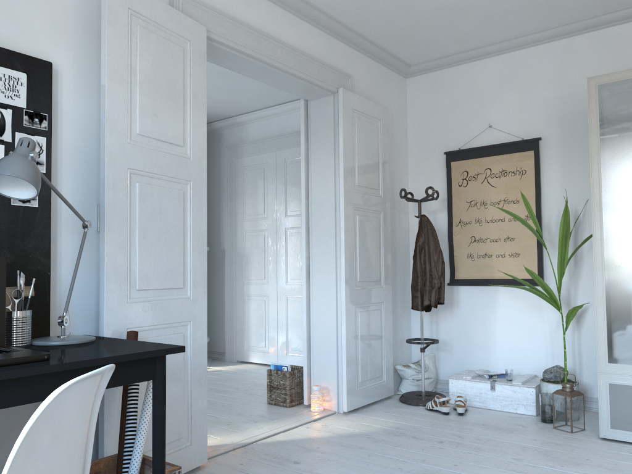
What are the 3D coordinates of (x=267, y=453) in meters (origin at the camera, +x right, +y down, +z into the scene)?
(-0.27, 1.16, 3.07)

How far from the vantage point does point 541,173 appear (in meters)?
4.20

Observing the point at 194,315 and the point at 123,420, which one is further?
the point at 194,315

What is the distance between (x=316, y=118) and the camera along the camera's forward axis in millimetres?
4125

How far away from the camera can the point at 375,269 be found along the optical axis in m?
4.24

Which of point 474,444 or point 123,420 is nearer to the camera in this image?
point 123,420

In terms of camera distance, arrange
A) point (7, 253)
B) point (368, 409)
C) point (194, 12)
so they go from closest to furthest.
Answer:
point (7, 253) → point (194, 12) → point (368, 409)

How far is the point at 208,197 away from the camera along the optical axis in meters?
6.68

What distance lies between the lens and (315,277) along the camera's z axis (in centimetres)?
409

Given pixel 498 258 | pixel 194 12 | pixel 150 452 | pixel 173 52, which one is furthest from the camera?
pixel 498 258

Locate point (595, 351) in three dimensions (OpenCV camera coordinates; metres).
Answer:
(2.01, 0.75, 3.94)

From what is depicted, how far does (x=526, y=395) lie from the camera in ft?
12.5

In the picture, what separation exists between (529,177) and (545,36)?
107cm

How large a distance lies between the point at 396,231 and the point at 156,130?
2574mm

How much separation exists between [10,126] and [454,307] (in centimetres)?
354

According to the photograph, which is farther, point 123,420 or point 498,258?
point 498,258

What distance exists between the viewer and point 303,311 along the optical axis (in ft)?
13.6

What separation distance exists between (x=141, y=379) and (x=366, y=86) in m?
3.27

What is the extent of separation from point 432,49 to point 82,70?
2.95 metres

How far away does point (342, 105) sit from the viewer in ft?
13.0

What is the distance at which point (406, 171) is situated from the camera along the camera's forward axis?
4.88 metres

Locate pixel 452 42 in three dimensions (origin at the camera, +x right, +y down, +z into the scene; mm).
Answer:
(1082, -1622, 4349)

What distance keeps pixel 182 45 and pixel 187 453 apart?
207cm
